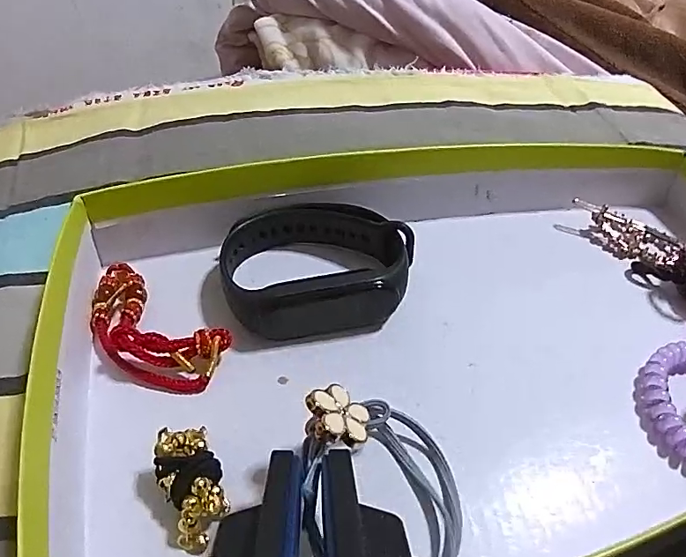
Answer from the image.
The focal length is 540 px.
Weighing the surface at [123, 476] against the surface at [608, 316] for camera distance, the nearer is the surface at [123, 476].
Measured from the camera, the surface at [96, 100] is 0.295m away.
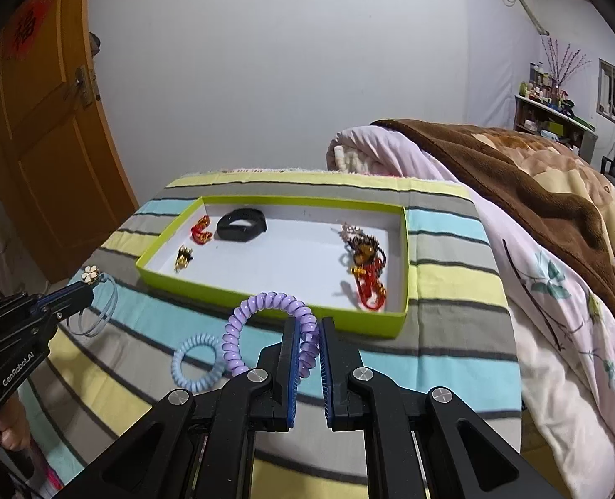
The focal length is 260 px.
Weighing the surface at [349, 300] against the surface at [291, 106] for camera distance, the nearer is the surface at [349, 300].
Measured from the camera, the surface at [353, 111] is 1.249m away.
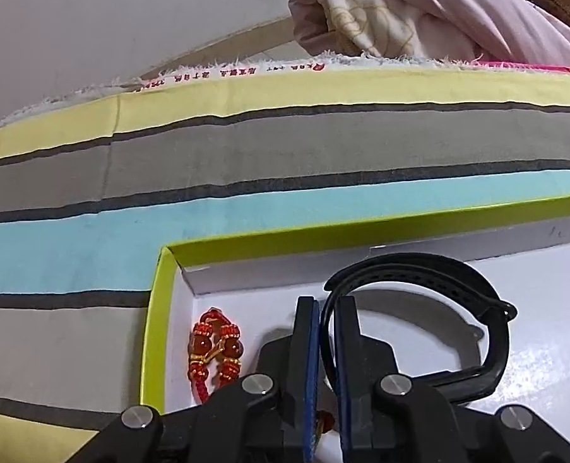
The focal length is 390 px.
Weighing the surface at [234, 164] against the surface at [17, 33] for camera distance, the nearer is the surface at [234, 164].
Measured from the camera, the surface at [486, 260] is 0.147m away.
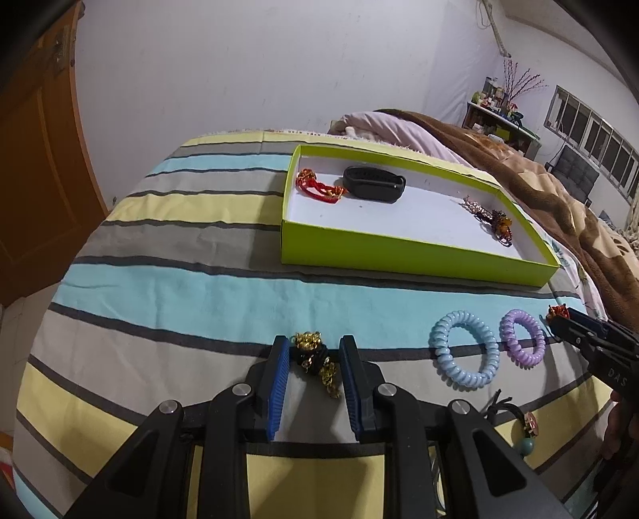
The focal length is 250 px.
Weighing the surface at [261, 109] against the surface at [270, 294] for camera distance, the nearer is the surface at [270, 294].
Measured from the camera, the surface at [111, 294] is 0.129m away.
